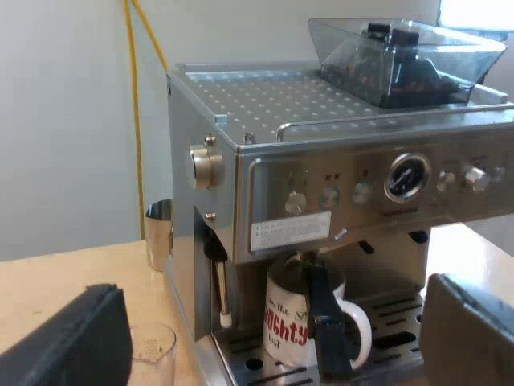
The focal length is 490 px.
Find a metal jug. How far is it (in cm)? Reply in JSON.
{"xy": [159, 233], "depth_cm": 70.6}
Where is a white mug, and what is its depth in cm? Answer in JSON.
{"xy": [283, 318], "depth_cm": 48.8}
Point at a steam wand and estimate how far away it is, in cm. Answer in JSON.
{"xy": [222, 288], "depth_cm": 50.6}
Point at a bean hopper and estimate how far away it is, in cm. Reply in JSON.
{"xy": [401, 61], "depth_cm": 42.1}
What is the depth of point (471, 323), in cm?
9.6
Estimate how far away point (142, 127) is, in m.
1.04
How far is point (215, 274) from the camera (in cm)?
51.5
